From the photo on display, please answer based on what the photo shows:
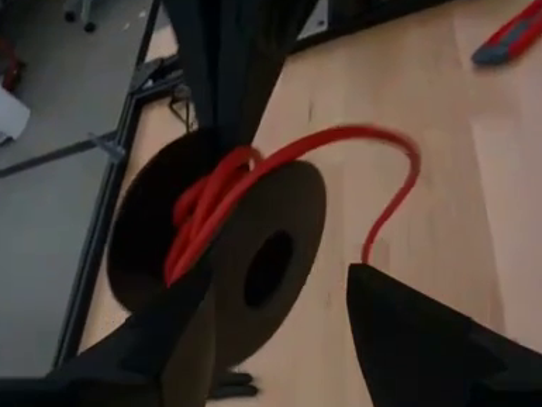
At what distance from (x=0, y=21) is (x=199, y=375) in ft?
15.209

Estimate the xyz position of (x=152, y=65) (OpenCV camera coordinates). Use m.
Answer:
(-0.196, -0.228, 0.742)

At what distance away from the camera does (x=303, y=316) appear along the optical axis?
0.438m

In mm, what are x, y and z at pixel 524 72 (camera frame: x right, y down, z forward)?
(244, -127, 456)

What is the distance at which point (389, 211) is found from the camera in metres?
0.448

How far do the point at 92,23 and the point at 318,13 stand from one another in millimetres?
2765

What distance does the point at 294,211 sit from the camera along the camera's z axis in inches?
5.61

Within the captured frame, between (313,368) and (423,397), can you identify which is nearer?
(423,397)

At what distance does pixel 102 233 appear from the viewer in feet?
2.036

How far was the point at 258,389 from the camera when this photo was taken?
421 millimetres

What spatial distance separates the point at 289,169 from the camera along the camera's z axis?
0.448 feet

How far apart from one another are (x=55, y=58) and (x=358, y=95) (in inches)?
115.73

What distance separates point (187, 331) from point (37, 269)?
83.81 inches

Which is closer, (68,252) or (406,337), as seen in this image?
(406,337)

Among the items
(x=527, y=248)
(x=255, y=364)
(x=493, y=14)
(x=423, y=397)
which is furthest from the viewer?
(x=493, y=14)

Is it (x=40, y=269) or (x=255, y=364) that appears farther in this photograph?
(x=40, y=269)

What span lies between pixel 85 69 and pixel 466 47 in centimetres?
257.6

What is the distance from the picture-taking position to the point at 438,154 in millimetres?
456

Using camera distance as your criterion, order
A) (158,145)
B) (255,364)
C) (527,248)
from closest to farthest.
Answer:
(527,248) < (255,364) < (158,145)

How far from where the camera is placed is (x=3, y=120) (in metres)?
2.573

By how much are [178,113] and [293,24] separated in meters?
0.562

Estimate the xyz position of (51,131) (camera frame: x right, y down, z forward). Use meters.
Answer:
(-1.229, -0.402, 2.468)

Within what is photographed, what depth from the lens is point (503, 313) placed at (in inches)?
14.35
